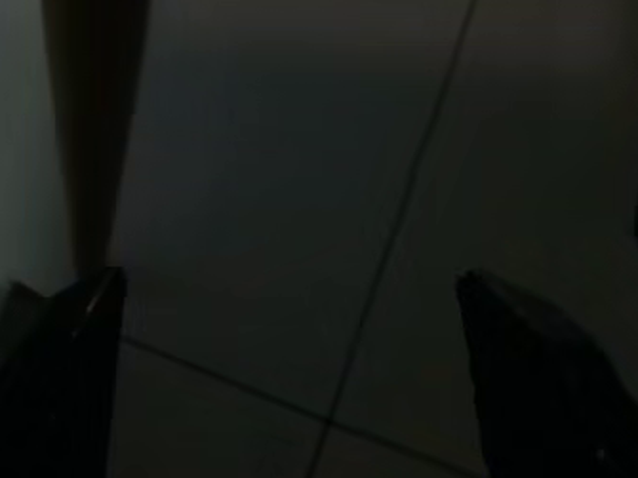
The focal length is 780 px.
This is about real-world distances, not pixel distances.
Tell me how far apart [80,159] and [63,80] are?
8.5 cm

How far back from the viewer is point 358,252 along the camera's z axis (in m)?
0.739

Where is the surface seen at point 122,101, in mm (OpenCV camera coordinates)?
(-103, -72, 401)

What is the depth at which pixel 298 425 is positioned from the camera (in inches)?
27.51

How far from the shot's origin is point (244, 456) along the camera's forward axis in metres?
0.692

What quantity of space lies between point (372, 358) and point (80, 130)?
1.269 feet

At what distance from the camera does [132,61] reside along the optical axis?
0.372 metres

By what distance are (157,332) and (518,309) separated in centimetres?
64.2

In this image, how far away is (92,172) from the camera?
18.37 inches

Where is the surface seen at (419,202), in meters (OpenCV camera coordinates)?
(0.095, -0.035, 0.757)

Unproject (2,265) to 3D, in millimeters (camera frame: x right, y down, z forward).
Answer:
(-304, 26, 726)

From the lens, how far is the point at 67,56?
349mm

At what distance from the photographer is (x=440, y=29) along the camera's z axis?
0.809m

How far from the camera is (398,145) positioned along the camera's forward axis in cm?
77.3

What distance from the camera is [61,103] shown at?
1.288ft
